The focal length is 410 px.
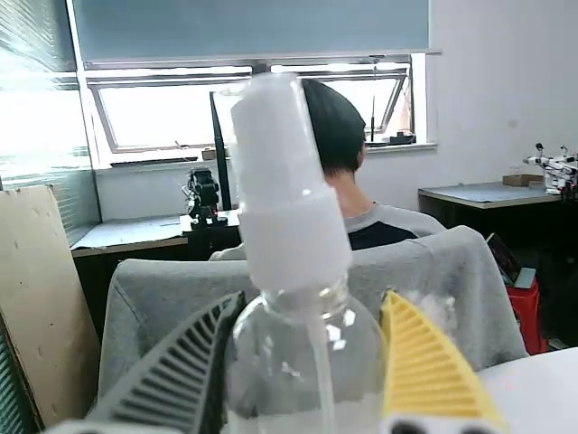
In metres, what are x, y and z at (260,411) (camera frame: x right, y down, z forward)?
(-0.010, 0.060, 0.127)

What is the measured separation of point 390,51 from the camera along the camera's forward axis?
210.0 centimetres

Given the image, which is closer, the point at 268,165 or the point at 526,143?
the point at 268,165

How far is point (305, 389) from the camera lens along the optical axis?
0.12m

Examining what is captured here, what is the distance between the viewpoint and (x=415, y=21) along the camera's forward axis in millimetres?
2107

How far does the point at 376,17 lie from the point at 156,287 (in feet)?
6.60

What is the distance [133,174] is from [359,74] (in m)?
1.31

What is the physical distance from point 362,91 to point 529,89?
102.0 cm

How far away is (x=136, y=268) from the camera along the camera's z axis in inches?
19.66

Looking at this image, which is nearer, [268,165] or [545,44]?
[268,165]

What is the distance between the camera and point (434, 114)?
2337 millimetres

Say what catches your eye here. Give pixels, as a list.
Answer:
- clear bottle [289,371]

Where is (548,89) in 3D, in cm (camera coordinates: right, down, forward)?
(152.0, -76.4, 241.7)

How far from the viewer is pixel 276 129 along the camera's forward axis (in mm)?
118

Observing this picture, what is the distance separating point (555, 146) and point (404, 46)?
118.5 cm

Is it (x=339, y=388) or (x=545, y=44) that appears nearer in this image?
(x=339, y=388)

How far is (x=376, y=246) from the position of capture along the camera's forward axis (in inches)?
20.21

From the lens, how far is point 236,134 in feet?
0.40
